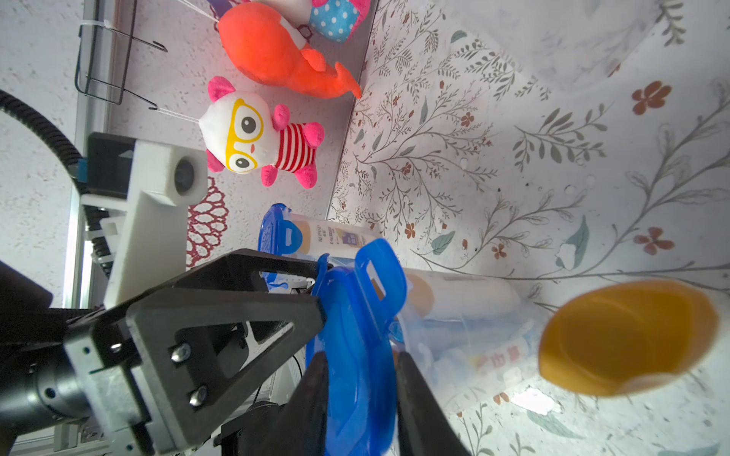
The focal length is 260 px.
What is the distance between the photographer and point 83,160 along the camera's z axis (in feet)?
0.44

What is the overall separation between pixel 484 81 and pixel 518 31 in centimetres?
4.2

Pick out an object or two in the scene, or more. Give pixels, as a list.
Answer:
- toothpaste tube [497,355]

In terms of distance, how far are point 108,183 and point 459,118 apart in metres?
0.28

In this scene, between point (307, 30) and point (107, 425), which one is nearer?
point (107, 425)

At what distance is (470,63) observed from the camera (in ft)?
0.87

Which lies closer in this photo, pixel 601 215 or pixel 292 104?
pixel 601 215

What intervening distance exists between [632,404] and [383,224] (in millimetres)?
262

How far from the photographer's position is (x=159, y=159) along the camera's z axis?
12.5 centimetres

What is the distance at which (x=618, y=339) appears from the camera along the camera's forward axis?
67 millimetres

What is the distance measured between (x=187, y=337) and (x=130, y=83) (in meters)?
0.45

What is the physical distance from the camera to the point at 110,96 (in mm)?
367

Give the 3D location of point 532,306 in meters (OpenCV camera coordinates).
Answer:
(0.127, 0.058, 0.189)

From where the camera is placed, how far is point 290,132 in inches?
17.32

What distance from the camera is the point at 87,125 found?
36.7 centimetres

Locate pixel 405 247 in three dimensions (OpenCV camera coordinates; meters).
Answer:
(0.054, 0.027, 0.312)

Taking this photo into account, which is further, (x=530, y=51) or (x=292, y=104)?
(x=292, y=104)

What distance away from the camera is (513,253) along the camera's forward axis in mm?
206
